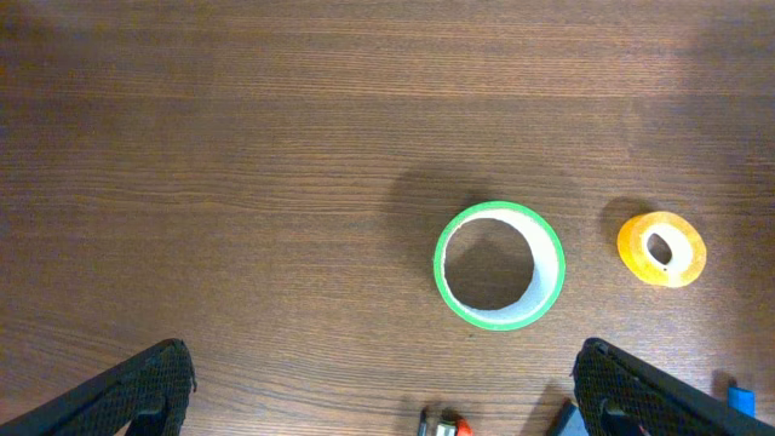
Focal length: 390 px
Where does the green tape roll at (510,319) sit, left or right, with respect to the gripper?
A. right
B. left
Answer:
A
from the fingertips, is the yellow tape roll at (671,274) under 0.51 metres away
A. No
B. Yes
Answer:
B
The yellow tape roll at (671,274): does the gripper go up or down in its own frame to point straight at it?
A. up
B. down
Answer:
B
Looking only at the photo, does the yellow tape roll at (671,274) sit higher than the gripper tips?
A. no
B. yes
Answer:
B
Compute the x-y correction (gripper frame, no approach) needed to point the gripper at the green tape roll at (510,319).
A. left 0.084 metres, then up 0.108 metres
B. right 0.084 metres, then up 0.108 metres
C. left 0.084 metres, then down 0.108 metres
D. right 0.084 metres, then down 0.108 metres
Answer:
D
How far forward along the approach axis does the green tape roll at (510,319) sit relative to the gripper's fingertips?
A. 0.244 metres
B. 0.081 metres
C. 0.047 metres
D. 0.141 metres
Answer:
D
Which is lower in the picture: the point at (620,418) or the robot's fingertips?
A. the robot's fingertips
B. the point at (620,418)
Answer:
B
